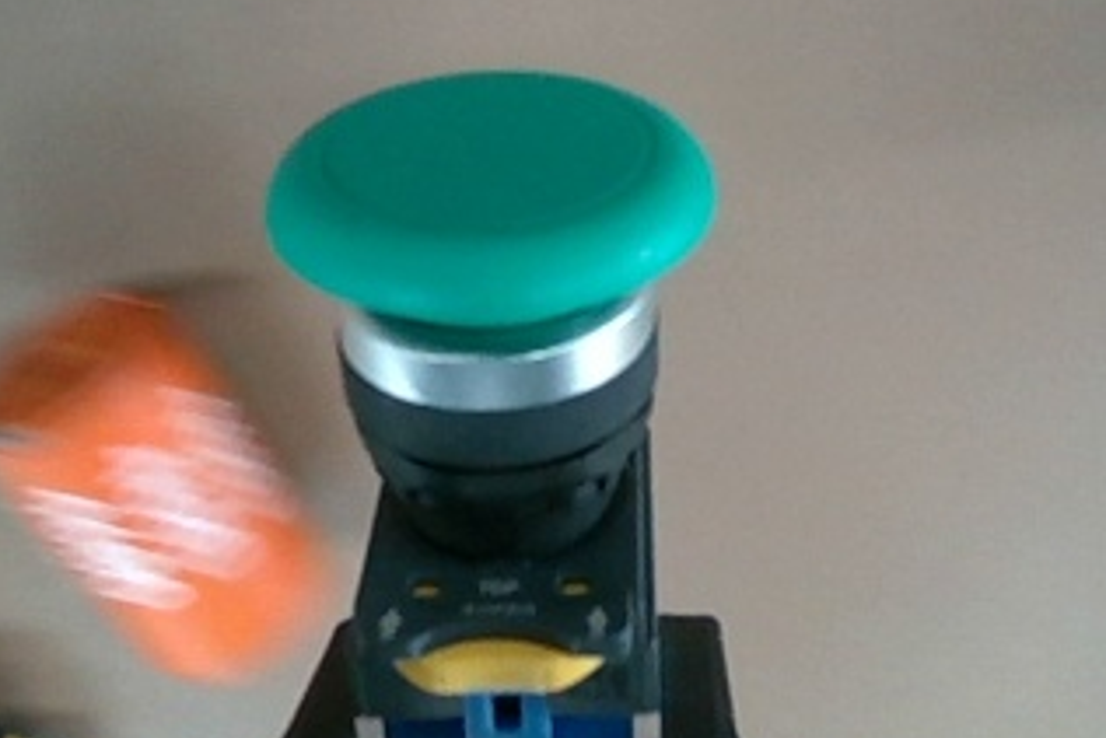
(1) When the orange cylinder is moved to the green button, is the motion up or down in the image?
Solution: up
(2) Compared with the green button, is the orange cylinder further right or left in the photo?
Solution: left
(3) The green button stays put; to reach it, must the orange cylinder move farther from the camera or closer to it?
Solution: closer
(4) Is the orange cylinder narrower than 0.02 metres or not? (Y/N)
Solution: N
